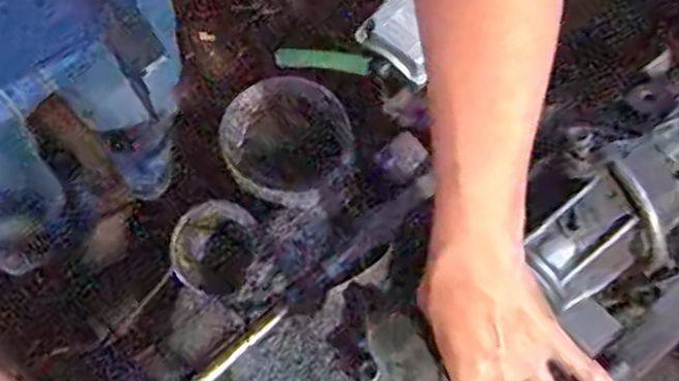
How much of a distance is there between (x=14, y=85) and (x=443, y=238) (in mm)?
355

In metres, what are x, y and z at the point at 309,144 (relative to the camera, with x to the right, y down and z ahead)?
(-0.028, -0.042, 0.636)

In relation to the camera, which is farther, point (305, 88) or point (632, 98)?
point (305, 88)

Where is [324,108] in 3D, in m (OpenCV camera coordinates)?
(-0.015, -0.077, 0.645)

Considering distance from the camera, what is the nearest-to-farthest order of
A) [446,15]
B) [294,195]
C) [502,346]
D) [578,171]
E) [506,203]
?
1. [446,15]
2. [506,203]
3. [502,346]
4. [578,171]
5. [294,195]

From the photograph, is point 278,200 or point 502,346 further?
point 278,200

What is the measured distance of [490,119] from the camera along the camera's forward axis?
0.359 meters

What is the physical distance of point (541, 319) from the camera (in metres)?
0.445

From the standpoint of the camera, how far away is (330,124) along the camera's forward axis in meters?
0.641

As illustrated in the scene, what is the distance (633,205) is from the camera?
51.6 cm

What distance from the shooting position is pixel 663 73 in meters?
0.554

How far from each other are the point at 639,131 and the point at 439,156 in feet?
0.707

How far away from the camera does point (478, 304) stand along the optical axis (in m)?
0.427

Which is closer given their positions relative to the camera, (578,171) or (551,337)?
(551,337)

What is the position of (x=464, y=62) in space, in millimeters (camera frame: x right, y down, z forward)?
(63, -65, 353)

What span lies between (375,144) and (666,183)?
0.233 metres

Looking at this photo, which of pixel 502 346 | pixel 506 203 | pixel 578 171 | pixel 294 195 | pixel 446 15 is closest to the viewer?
pixel 446 15

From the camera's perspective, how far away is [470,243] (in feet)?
1.321

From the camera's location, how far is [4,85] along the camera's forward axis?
1.704ft

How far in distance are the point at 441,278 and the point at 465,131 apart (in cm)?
10.2

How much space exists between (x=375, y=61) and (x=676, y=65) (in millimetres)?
261

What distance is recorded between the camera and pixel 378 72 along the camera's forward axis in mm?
685

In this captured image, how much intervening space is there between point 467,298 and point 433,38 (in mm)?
160
